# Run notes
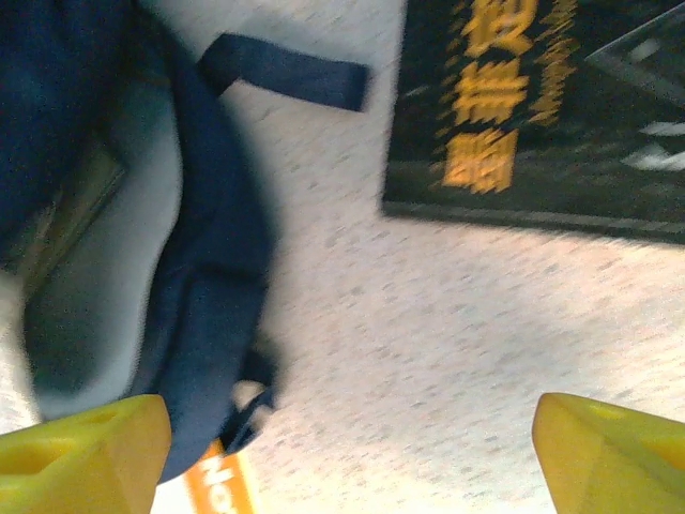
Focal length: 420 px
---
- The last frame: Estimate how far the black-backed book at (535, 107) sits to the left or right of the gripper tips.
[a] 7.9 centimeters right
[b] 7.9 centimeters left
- a
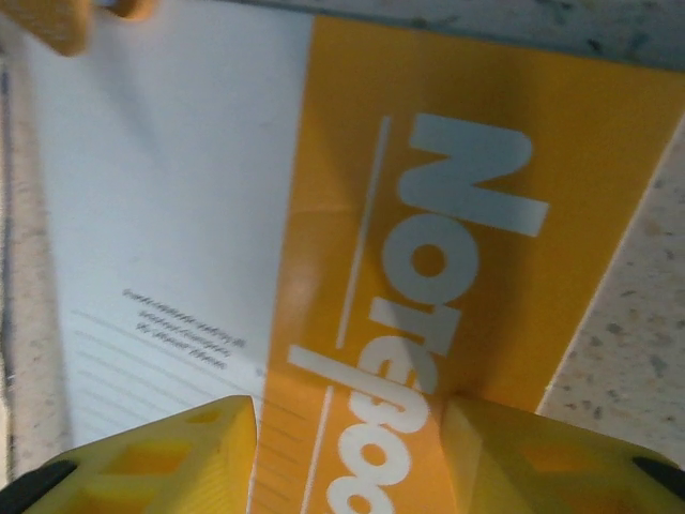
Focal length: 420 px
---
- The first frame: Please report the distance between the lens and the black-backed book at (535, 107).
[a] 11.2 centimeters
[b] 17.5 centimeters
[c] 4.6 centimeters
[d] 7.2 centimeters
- b
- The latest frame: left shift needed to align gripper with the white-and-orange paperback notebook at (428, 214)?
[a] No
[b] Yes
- a
